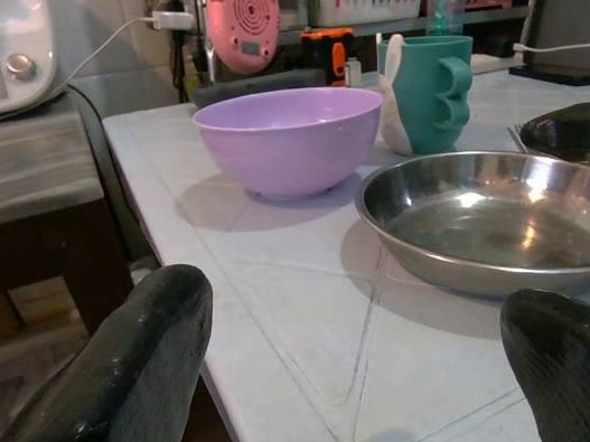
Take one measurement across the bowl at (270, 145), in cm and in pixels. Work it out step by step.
Physical span ≈ 12.1 cm
Endpoints: (209, 151), (375, 135)
Span in the image = √((375 - 209)² + (151 - 135)²) = 167 px
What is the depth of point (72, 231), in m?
0.45
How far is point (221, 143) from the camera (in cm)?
31.8
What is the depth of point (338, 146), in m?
0.30
